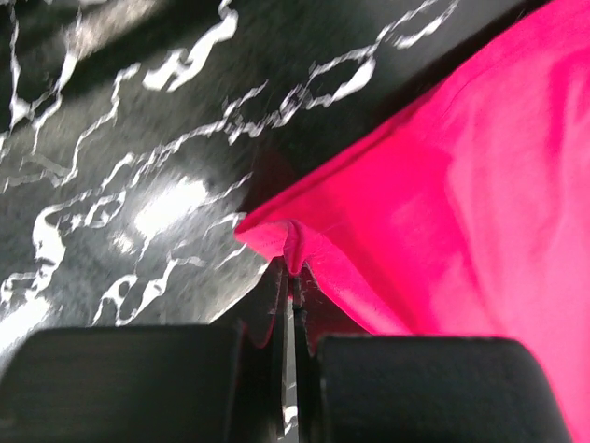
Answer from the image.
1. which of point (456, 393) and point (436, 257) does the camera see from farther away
Point (436, 257).
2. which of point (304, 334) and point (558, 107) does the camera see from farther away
Point (558, 107).
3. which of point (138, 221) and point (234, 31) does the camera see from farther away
Point (138, 221).
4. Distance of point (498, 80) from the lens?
19.5 cm.
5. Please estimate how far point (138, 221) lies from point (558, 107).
24.9 cm.
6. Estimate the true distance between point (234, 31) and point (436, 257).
18.0 cm.
